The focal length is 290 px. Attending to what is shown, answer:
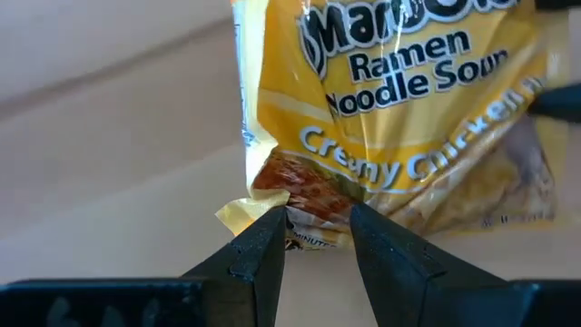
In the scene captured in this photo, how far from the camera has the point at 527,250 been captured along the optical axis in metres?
0.147

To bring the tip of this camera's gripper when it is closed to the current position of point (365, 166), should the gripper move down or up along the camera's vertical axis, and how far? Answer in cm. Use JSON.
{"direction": "up", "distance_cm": 1.9}

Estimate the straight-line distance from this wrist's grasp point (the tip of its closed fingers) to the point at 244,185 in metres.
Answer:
0.039

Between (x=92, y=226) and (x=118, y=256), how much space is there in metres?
0.017

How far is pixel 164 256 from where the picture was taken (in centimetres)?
12.9

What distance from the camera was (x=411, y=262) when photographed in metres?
0.065

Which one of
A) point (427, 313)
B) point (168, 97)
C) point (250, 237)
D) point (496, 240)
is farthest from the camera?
point (496, 240)

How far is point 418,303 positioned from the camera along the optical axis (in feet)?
0.199

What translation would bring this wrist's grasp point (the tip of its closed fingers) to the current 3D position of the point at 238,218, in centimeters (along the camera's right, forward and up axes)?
(-3.0, -0.4, 0.0)

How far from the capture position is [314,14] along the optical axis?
0.303 feet

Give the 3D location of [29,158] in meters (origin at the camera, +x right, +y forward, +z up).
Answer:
(-0.108, 0.119, 0.003)

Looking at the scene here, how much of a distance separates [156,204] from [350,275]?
94 millimetres

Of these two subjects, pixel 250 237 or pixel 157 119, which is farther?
pixel 157 119

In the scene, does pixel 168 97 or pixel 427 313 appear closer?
pixel 427 313

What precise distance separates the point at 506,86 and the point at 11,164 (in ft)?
0.629

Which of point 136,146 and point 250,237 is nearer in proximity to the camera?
point 250,237

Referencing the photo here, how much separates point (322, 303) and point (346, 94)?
9.8 centimetres

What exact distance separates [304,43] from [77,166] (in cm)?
10.6

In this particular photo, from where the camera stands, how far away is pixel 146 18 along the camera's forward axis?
0.385 ft

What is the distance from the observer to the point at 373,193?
0.101 meters

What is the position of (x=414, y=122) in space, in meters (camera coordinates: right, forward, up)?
(0.041, 0.098, 0.015)

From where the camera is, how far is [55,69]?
11.6 centimetres

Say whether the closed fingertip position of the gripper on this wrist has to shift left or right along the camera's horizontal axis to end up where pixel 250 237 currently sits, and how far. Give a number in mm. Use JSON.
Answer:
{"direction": "left", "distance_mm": 21}

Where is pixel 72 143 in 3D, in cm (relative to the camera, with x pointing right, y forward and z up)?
(-9.1, 12.0, 0.9)

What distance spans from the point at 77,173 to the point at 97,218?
2.1 centimetres

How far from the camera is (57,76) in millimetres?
117

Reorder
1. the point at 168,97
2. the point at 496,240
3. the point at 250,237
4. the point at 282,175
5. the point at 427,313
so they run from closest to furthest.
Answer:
the point at 427,313 < the point at 250,237 < the point at 282,175 < the point at 168,97 < the point at 496,240
